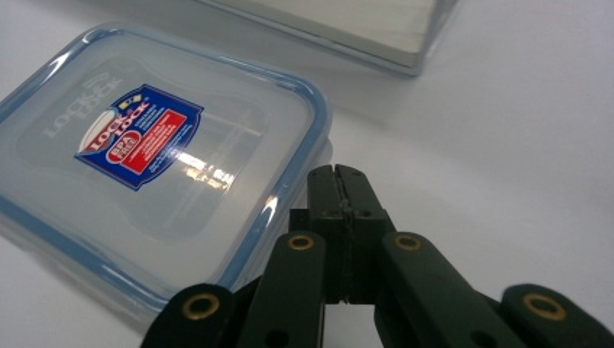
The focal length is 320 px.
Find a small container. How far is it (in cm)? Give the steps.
Location: (165, 142)
Endpoints: (75, 277), (212, 53)
Span in the image = √((212 - 75)² + (277 - 53)²) = 263 px
Real span ≈ 14.1 cm
Depth = focal length × real span / span in the image = 320 × 14.1 / 263 = 17.2 cm
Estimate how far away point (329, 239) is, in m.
0.079
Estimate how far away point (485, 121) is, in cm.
16.8
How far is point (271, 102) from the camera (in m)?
0.177
